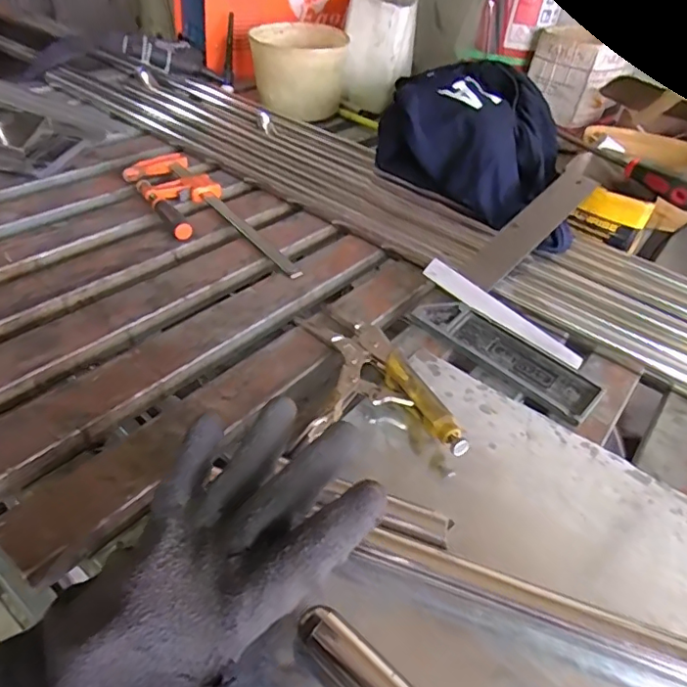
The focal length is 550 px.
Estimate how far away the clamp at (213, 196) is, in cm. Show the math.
Edge pixels: (173, 152), (292, 278)
Actual size ≈ 20.2 cm
Apparent size = sqrt((292 - 173)^2 + (278 - 152)^2) = 173 px
Distance from the camera = focal length * actual size / apparent size = 550 * 20.2 / 173 = 64.2 cm
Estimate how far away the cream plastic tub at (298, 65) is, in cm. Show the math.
Edge pixels: (298, 21), (298, 121)
Actual size ≈ 16.9 cm
Apparent size = 121 - 21 = 100 px
Distance from the camera = focal length * actual size / apparent size = 550 * 16.9 / 100 = 93.0 cm
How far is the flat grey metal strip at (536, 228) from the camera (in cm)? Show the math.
Edge pixels: (466, 277), (589, 157)
Actual size ≈ 19.0 cm
Apparent size = sqrt((589 - 466)^2 + (277 - 157)^2) = 172 px
Distance from the camera = focal length * actual size / apparent size = 550 * 19.0 / 172 = 60.8 cm
